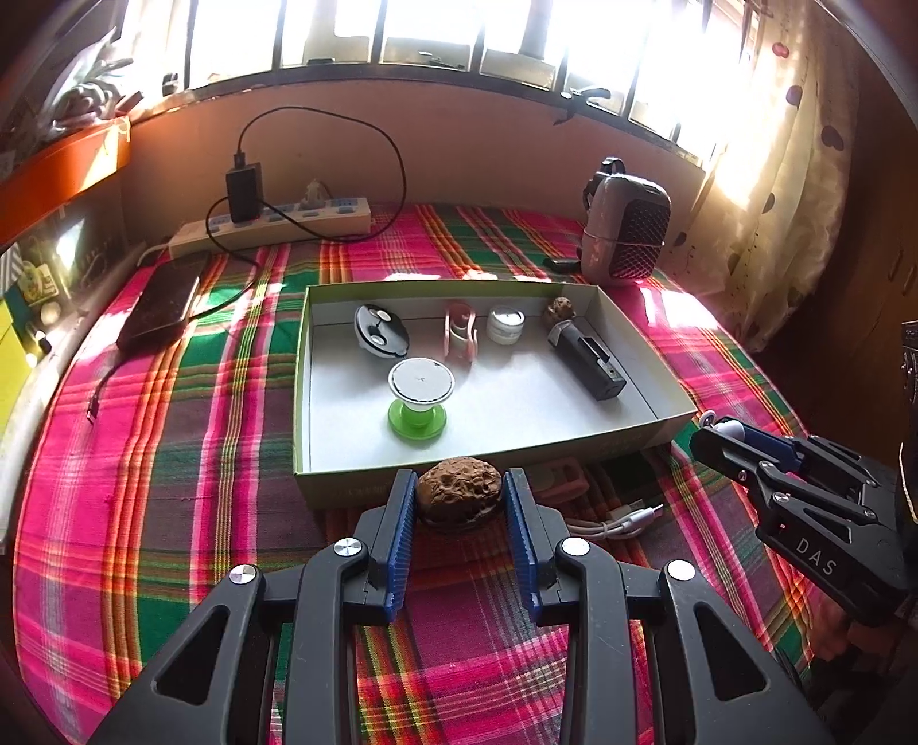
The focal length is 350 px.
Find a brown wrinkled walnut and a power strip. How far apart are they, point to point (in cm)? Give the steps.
Brown wrinkled walnut: pixel (460, 492), depth ≈ 10.4 cm
Power strip: pixel (342, 215), depth ≈ 35.1 cm
Gap across the image ≈ 26.4 cm
Depth gap = 35.1 - 10.4 = 24.7 cm
Total distance = sqrt(gap across the image^2 + depth gap^2) = sqrt(26.4^2 + 24.7^2) = 36.2 cm
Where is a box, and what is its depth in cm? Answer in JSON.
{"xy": [517, 407], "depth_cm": 22.2}
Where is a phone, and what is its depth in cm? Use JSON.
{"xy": [158, 319], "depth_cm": 21.1}
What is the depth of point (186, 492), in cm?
14.4
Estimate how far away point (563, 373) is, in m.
0.251
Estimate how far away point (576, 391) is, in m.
0.241
